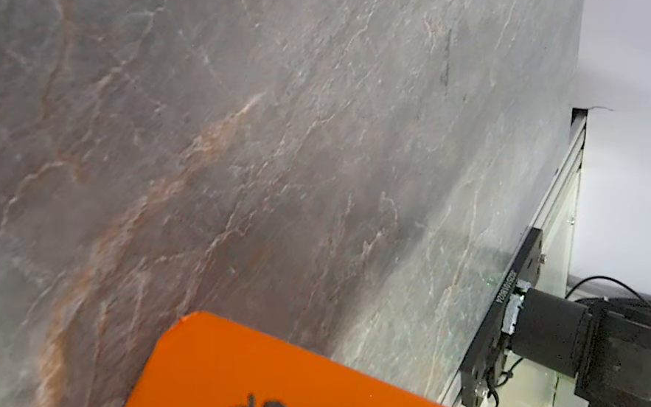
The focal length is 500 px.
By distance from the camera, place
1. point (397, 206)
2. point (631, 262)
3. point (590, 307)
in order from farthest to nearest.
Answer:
point (631, 262) > point (590, 307) > point (397, 206)

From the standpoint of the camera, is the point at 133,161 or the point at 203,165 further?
the point at 203,165

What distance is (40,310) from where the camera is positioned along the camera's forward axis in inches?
4.61

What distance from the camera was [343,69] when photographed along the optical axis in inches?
8.08

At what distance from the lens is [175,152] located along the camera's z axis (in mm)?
141

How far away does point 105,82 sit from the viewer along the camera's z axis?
0.383 ft

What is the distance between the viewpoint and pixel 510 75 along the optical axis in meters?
0.397

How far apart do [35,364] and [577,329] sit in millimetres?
470

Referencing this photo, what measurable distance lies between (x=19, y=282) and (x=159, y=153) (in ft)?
0.156

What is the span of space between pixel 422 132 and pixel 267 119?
0.132m

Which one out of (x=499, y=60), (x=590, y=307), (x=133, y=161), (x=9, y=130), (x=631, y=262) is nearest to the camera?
(x=9, y=130)

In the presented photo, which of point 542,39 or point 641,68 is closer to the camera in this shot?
point 542,39

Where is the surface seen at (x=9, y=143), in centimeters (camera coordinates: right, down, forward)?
(-7.1, -1.2, 10.1)

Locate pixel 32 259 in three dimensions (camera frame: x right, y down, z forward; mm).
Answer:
(-71, 13, 112)

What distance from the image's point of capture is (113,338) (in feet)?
0.453

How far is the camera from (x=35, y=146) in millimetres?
106

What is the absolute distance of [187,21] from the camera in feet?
0.438

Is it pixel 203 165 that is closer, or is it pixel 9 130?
pixel 9 130

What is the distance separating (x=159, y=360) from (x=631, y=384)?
420mm

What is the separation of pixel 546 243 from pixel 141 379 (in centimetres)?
58.7

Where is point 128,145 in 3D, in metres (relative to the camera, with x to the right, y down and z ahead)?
(-0.053, -0.015, 0.127)

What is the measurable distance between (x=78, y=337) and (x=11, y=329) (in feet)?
0.064

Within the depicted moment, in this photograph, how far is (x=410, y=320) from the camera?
0.330m
